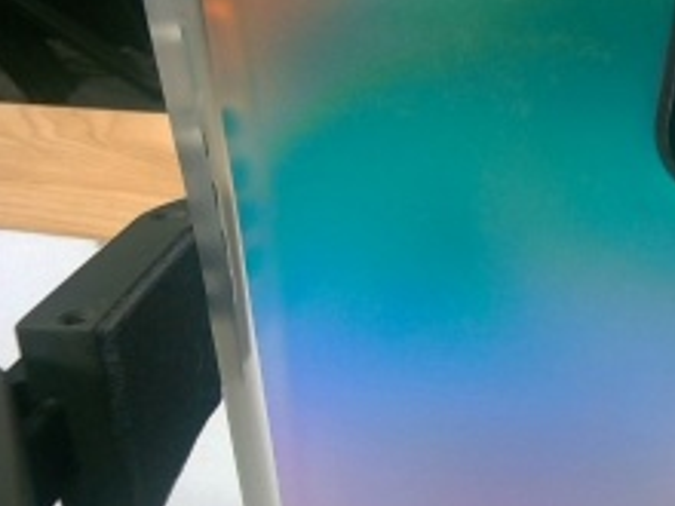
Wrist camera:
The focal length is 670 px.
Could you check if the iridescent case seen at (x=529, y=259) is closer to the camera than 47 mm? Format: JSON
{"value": false}
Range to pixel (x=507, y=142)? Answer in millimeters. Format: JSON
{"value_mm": 72}
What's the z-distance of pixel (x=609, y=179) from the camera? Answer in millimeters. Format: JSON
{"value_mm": 71}
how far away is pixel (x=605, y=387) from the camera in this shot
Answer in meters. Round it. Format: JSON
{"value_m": 0.08}
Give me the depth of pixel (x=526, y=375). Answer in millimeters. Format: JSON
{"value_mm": 86}
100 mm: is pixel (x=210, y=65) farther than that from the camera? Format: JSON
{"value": false}
